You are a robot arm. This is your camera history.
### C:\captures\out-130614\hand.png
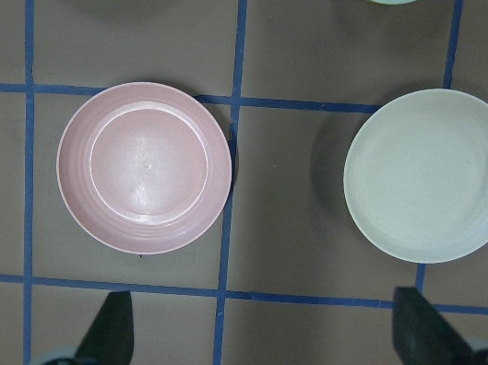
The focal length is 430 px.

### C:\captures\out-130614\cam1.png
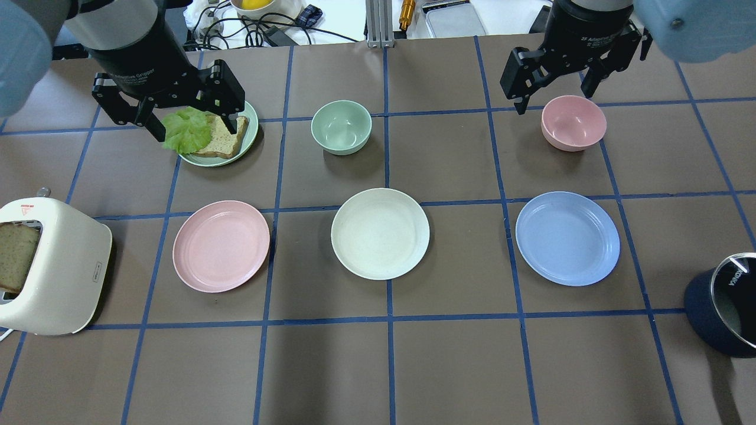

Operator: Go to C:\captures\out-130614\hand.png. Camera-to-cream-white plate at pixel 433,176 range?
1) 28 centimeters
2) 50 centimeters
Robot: 2)
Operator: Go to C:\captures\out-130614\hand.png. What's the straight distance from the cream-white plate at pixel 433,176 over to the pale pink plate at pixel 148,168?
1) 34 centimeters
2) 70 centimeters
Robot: 1)
